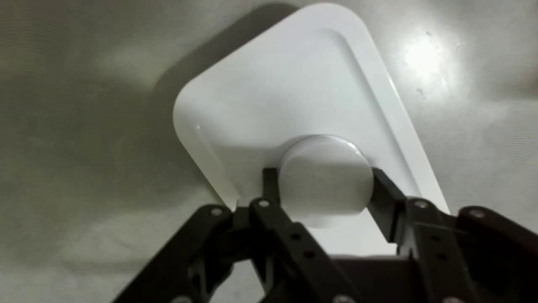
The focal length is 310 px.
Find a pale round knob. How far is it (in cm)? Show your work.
Position in the image: (325, 181)
Opposite edges: (321, 134), (329, 223)
Size in pixels = √((329 - 321)² + (223 - 134)²) = 89 px
True size ≈ 4.9 cm
Depth = focal length × true size / size in pixels = 310 × 4.9 / 89 = 17.1 cm
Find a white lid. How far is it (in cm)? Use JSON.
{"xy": [273, 97], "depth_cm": 15.2}
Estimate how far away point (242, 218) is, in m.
0.123
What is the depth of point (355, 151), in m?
0.154
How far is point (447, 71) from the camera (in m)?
0.178
